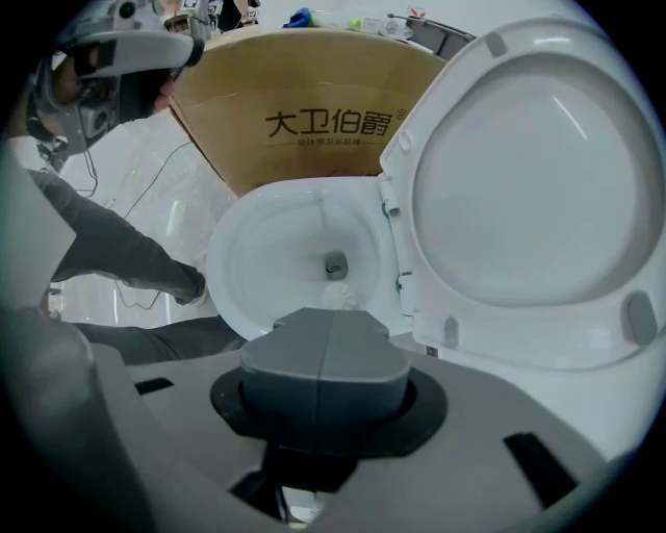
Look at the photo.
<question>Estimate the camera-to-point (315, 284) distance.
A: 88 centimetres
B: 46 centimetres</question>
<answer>B: 46 centimetres</answer>
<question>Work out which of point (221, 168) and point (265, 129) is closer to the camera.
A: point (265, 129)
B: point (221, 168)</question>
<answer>A: point (265, 129)</answer>
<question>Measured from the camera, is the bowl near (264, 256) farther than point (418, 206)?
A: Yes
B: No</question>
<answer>A: Yes</answer>
